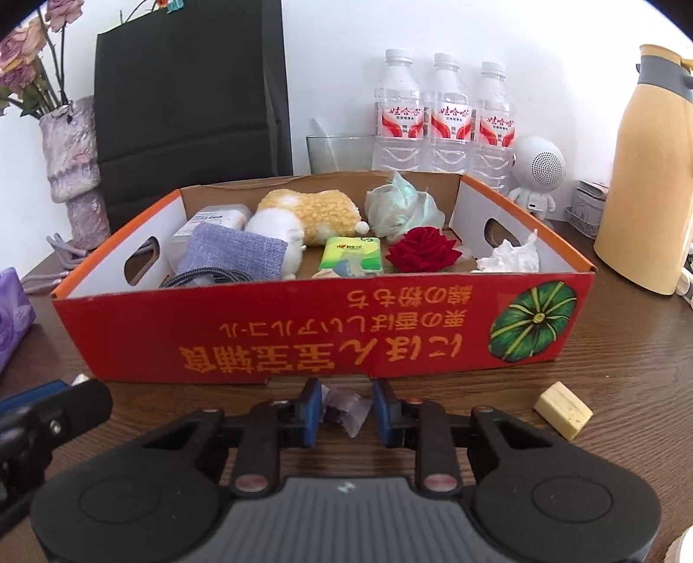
Prompt: From where this photo was taken, how far away is the cream eraser block near <563, 409>? In m, please. Leave out the unit.
Response: 0.14

Prompt: From where this photo was taken, how far away is the small purple wrapper near <349, 407>? In m, please. Leave out the unit.
Response: 0.14

Prompt: From where this photo was taken, how far away is the grey pouch near <236, 251>? In m, please. Leave out the unit.
Response: 0.24

Prompt: From where this photo was taken, how far away is the plush toy near <303, 212>? In m, please. Leave out the unit.
Response: 0.28

Prompt: From where this photo was taken, how far away is point <460, 126>? In m, please. Leave out the unit.
Response: 0.33

Prompt: From where this photo was taken, how far away is point <524, 291>? In m, please. Leave out the unit.
Response: 0.15

Prompt: So which is further, point <223, 280> or point <409, 43>?
Response: point <409, 43>

